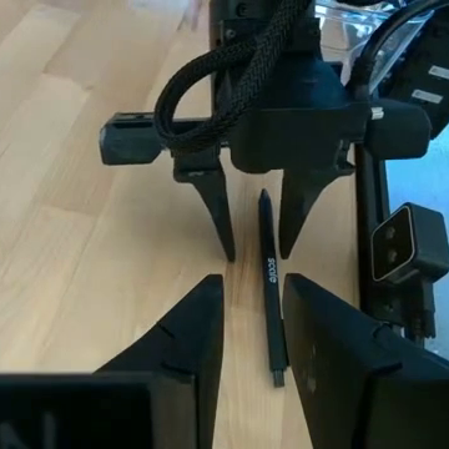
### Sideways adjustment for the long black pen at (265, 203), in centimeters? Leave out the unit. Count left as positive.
-2.8

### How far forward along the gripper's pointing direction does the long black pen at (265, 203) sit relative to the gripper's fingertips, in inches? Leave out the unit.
7.9

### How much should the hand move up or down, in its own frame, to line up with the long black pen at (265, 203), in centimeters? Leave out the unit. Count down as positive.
3.2

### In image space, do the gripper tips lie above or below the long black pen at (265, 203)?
below

